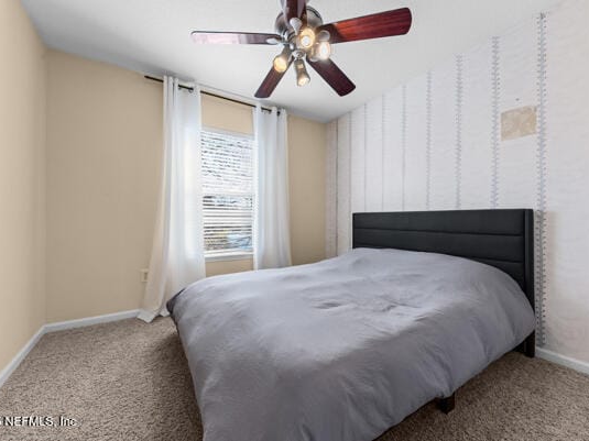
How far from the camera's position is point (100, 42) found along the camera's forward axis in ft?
6.85

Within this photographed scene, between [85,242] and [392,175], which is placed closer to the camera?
[85,242]

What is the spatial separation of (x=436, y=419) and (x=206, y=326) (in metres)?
1.26

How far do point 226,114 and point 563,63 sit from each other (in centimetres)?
299

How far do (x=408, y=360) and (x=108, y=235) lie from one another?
2.71 meters

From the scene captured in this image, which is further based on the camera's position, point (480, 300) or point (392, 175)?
point (392, 175)

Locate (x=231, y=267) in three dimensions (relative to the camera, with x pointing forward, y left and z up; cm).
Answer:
(308, 79, -59)

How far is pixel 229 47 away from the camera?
85.2 inches

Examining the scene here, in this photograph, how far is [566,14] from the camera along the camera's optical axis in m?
1.74

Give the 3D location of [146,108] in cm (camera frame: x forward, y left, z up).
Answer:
(260, 157, 119)

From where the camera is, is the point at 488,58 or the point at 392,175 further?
the point at 392,175

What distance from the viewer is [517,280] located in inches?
72.7

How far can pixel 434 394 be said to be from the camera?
1.04 m

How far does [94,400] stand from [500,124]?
337 cm

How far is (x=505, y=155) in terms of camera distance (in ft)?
6.62

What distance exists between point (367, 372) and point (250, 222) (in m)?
2.53

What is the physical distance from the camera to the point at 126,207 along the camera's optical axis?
2.49 metres

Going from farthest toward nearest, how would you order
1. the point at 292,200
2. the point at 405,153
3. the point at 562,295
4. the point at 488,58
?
the point at 292,200
the point at 405,153
the point at 488,58
the point at 562,295

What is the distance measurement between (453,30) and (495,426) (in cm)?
263

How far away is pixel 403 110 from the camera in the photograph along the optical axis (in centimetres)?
276

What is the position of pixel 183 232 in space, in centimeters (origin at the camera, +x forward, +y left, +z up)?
(265, 120, -13)

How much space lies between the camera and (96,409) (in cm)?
130

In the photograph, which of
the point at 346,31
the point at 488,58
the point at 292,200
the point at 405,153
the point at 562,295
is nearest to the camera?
the point at 346,31
